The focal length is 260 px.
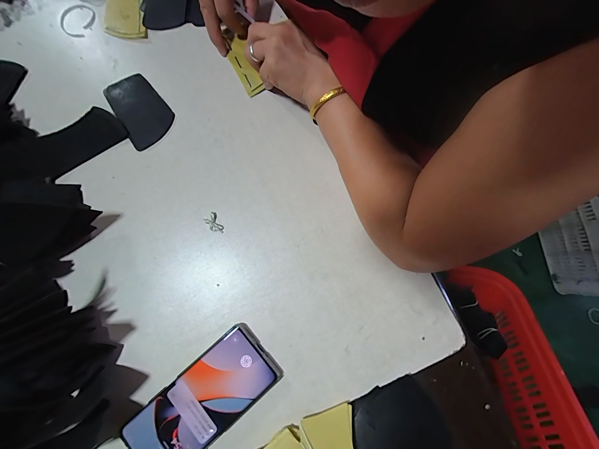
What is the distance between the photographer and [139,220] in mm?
326

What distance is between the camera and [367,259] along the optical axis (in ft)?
1.017

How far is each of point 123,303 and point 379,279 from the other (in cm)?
30.9

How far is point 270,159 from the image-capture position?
341 millimetres

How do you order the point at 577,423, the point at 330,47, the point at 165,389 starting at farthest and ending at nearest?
the point at 577,423, the point at 165,389, the point at 330,47

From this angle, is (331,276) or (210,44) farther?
(210,44)

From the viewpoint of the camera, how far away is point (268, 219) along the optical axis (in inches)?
12.77

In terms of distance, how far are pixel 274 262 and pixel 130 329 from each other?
186mm

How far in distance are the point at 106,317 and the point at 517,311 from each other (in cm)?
83.6

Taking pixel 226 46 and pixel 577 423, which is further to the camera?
pixel 577 423

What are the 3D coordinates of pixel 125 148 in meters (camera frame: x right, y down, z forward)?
(-0.234, -0.102, 0.344)

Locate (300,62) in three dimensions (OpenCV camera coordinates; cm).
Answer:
(0.1, -17.8, 28.2)

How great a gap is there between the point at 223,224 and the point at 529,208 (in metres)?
0.292

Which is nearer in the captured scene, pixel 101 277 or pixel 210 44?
pixel 101 277

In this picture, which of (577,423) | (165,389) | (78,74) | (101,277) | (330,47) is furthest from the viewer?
(577,423)

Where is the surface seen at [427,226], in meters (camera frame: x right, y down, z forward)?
(0.106, 0.002, 0.212)

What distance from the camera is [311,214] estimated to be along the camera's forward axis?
1.061ft

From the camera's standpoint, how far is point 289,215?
1.065ft

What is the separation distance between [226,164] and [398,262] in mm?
242

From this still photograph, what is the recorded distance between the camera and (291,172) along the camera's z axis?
33.6 centimetres

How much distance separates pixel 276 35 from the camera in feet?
0.917

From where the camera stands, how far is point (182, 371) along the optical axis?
0.285 m

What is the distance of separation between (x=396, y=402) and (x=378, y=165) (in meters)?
0.256
